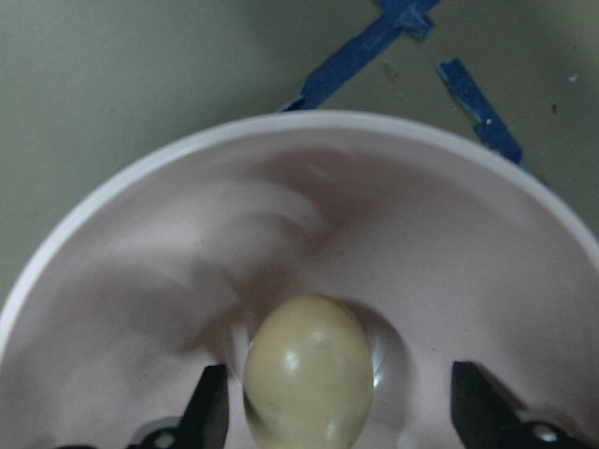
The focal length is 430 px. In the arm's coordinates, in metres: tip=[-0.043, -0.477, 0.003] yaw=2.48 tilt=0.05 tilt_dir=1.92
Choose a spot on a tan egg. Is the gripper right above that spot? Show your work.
Tan egg: pixel (309, 365)
Going straight down, the gripper lands at: (335, 381)
Error right in the image ≈ -0.011 m
Error up in the image ≈ 0.021 m
Image right, in the arm's axes = (cos(yaw), sin(yaw)) = (cos(2.48), sin(2.48)) = (-0.789, 0.614)
Image up, in the arm's axes = (-sin(yaw), cos(yaw)) = (-0.614, -0.789)
Move = error right * image right + error up * image up = -0.011 * (-0.789, 0.614) + 0.021 * (-0.614, -0.789) = (-0.004, -0.023) m
New position = tip + move = (-0.043, -0.477) + (-0.004, -0.023) = (-0.047, -0.500) m
Length of the move = sqrt((-0.004)^2 + (-0.023)^2) = 0.023 m
Lined up (within 0.02 m)? 0.023 >= 0.02, so no
